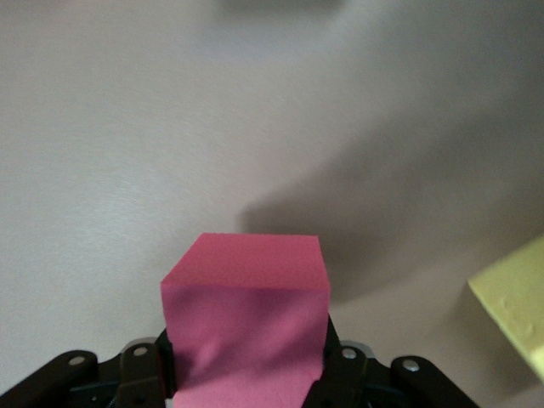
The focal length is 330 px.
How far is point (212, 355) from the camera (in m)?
0.117
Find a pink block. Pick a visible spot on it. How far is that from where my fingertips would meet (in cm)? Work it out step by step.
Where the fingertips would meet: pixel (253, 332), depth ~ 16.4 cm
Pink block: pixel (246, 295), depth ~ 11.0 cm
Ahead = object depth - fingertip depth = 11.0 - 16.4 = -5.4 cm
Right of the fingertips ~ 0.1 cm
Down from the fingertips ~ -3.3 cm
Straight-line distance = sqrt(ahead**2 + right**2 + down**2) = sqrt((-5.4)**2 + 0.1**2 + (-3.3)**2) = 6.3 cm
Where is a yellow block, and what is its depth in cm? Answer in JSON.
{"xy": [508, 288], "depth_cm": 15.8}
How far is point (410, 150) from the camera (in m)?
0.167
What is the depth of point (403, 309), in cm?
19.2
